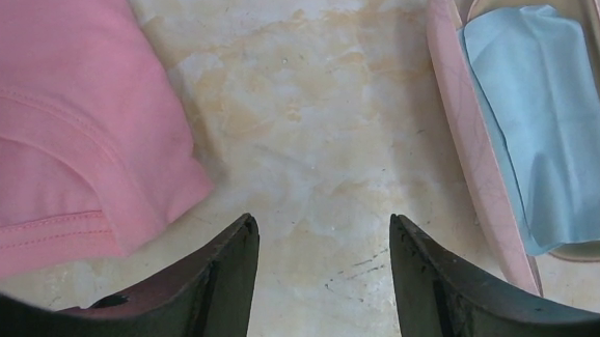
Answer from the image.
| the light-blue cloth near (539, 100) from gripper fingertips (mm) | 152 |
